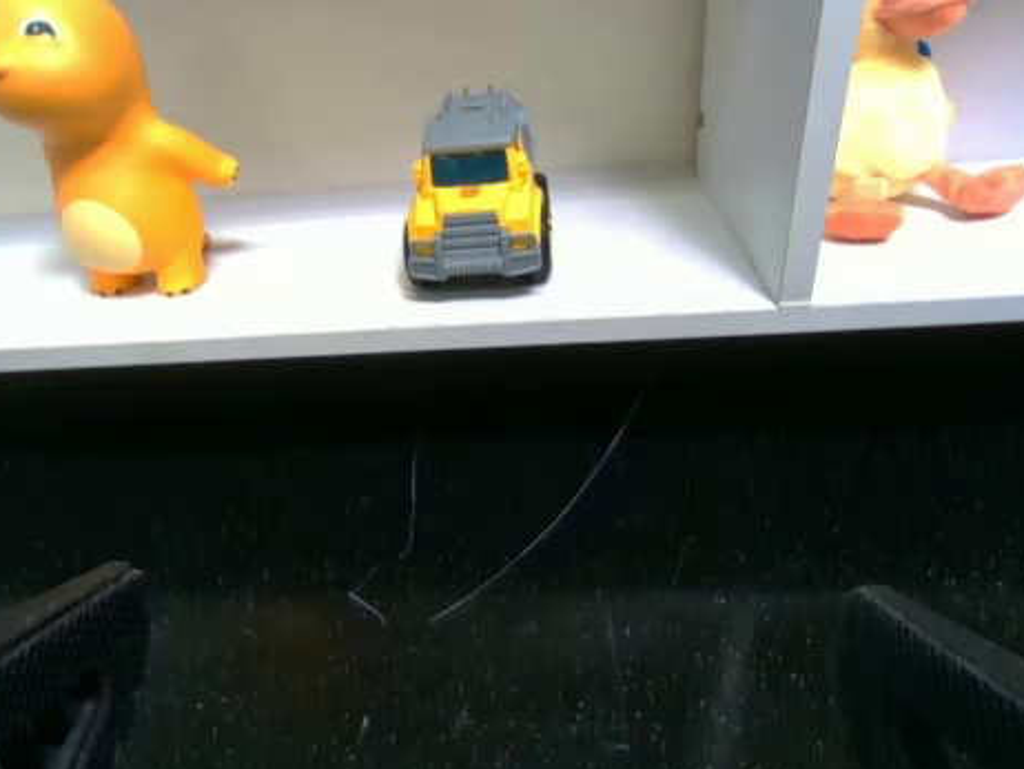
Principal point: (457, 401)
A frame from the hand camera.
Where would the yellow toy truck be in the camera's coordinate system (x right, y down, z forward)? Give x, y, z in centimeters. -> (0.8, -7.2, 29.5)
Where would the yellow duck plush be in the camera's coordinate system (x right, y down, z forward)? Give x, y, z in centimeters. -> (20.7, -11.7, 33.9)
